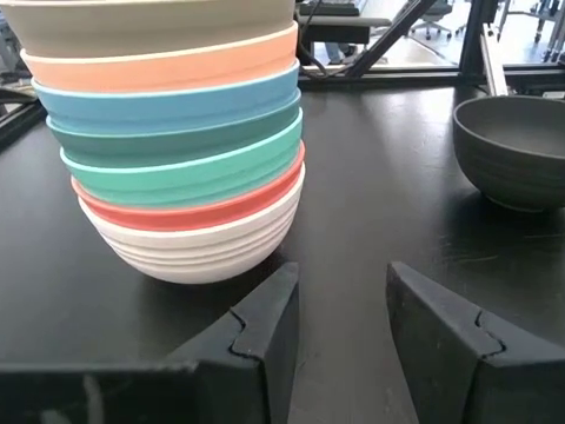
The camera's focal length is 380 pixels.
Roughly how far is the spot at (538, 295) from the spot at (299, 84) in the actual scene?
1: 535 mm
2: 1705 mm
3: 955 mm
4: 3043 mm

1

Roughly how far is the spot at (545, 270) from the spot at (230, 222) in the actual scene?
1: 120 mm
2: 61 mm
3: 238 mm

3

Roughly how far is the spot at (241, 72) from the spot at (167, 154) in the actual scene?
1: 96 mm
2: 52 mm

2

Need the closer of the spot at (167, 154) and the spot at (230, 222) to the camera.
1: the spot at (230, 222)
2: the spot at (167, 154)

2

Estimate the distance from the camera to the spot at (241, 72).
1: 365 mm
2: 177 mm
3: 756 mm
4: 1565 mm

2

Need the closer of the spot at (278, 133) and the spot at (545, 270) to the camera.
1: the spot at (545, 270)
2: the spot at (278, 133)

2

